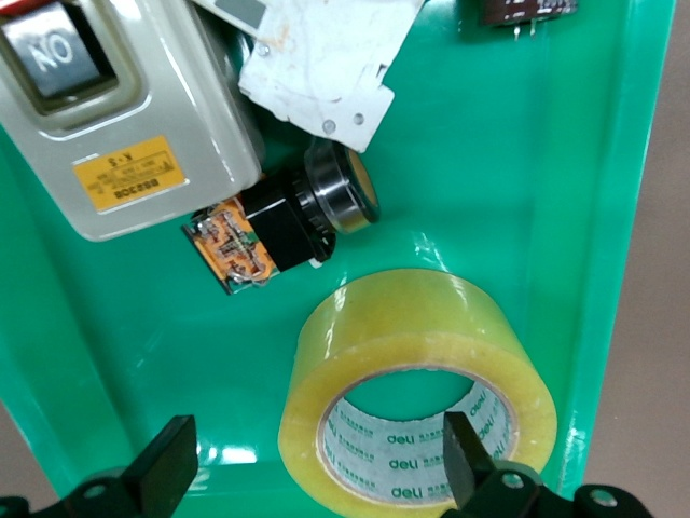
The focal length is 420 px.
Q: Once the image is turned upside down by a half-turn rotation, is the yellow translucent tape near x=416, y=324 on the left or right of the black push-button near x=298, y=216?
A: left
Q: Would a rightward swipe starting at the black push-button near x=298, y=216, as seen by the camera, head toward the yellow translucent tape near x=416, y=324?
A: yes
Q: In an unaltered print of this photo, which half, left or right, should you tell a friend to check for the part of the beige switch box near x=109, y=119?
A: left
